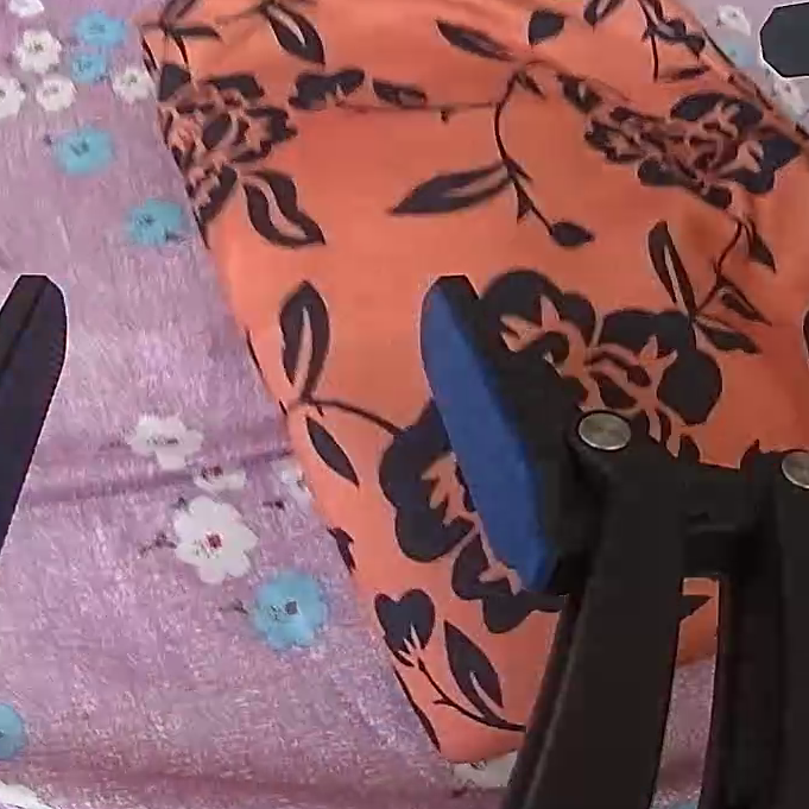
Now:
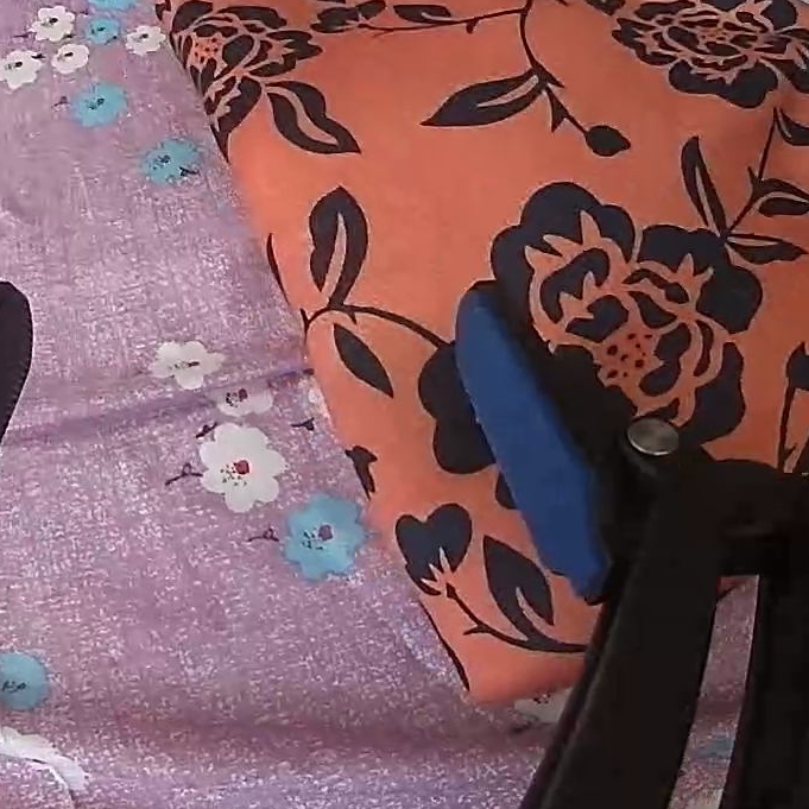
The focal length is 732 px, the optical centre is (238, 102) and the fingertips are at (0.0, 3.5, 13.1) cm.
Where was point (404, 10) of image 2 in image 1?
[382, 88]
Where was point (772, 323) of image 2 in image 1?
[729, 416]
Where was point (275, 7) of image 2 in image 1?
[254, 74]
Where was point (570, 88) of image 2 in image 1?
[538, 183]
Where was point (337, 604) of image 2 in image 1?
[300, 673]
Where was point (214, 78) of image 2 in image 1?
[193, 162]
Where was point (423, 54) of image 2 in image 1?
[396, 140]
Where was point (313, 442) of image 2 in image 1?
[283, 521]
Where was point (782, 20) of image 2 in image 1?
[745, 123]
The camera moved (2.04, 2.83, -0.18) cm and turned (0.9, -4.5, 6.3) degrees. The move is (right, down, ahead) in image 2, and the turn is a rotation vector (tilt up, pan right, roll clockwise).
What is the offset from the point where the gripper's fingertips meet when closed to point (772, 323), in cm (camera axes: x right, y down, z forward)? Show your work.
Same point in image 1: (729, 416)
Lens distortion: too large to triangulate
Depth by eye ≈ 12.0 cm
Right of the camera ≈ 11.4 cm
Down from the camera ≈ 4.7 cm
From the fingertips = (right, down, depth) - fingertips = (11.4, 4.7, 12.0) - (0.0, 3.5, 13.1) = (11.4, 1.2, -1.1) cm
Between the fingers? no
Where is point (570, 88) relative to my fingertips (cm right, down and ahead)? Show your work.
Same point in image 1: (538, 183)
Lens distortion: too large to triangulate
Depth by eye ≈ 18.0 cm
Right of the camera ≈ 8.8 cm
Down from the camera ≈ -0.4 cm
From the fingertips = (right, down, depth) - fingertips = (8.8, -0.4, 18.0) - (0.0, 3.5, 13.1) = (8.8, -3.9, 4.9) cm
Between the fingers? no
